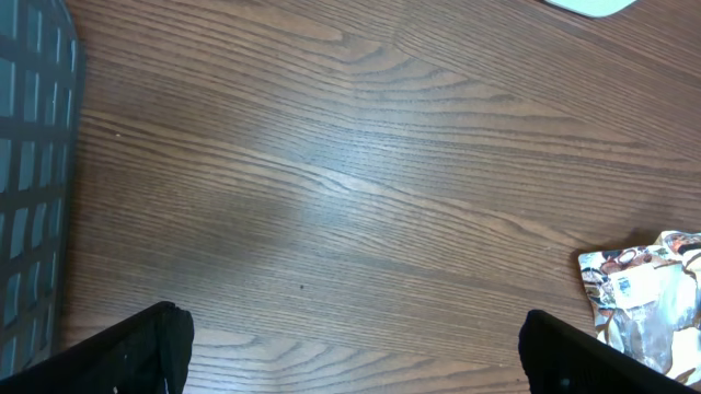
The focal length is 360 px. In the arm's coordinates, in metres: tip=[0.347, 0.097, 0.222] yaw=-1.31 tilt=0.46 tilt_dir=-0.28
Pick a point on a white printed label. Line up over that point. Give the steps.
White printed label: at (636, 280)
Going straight down, the gripper lands at: (288, 217)
Gap right in the image: about 0.364 m
Gap up in the image: about -0.069 m
Image right, in the arm's axes = (cos(yaw), sin(yaw)) = (cos(-1.31), sin(-1.31)) = (0.258, -0.966)
Image up, in the arm's axes = (-sin(yaw), cos(yaw)) = (0.966, 0.258)
Move = gap right * image right + gap up * image up = 0.364 * (0.258, -0.966) + (-0.069) * (0.966, 0.258) = (0.027, -0.369) m
Target = tip + move = (0.347, 0.097) + (0.027, -0.369) = (0.374, -0.272) m
Length of the move = sqrt(0.027^2 + (-0.369)^2) = 0.370 m
Lined up before the move (within 0.02 m)? 0.370 >= 0.02, so no
